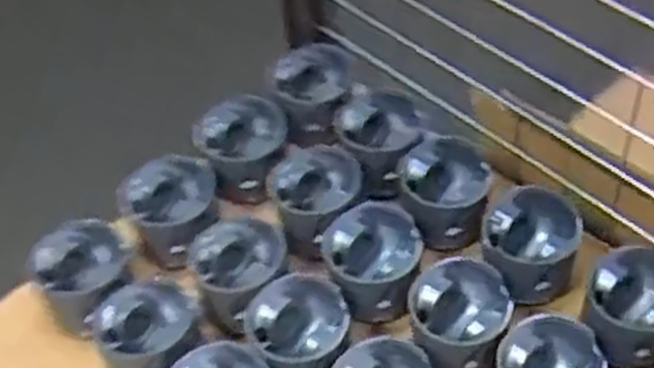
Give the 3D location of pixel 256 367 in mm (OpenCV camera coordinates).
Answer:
(-61, 160, 808)

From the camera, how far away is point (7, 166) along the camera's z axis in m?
2.244

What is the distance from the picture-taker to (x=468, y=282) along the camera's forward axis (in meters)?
0.841

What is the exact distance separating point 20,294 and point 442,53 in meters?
0.478

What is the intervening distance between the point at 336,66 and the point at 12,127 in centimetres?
135.9

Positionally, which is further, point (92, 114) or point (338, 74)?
point (92, 114)

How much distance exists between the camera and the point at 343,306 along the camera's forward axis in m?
0.839

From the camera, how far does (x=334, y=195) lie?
0.927 metres

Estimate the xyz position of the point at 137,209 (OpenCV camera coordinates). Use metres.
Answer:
(-0.197, 0.027, 0.986)

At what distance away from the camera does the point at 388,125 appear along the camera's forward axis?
1.006m

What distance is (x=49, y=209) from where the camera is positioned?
232.0 centimetres

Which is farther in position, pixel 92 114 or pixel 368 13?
pixel 92 114

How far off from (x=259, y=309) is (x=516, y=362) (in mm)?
233

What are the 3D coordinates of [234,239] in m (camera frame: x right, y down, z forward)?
(-0.089, 0.054, 0.899)

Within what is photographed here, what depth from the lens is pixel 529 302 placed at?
89.3cm

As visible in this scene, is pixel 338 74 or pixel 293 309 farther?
pixel 338 74

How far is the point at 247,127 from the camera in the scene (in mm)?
1010

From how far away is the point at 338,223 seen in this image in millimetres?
893

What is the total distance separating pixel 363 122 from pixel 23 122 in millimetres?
1413

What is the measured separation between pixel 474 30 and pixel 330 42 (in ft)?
0.785

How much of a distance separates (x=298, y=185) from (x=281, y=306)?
14.5 cm

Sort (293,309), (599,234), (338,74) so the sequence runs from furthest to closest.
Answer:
(338,74), (599,234), (293,309)

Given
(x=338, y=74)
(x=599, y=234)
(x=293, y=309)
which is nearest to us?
(x=293, y=309)
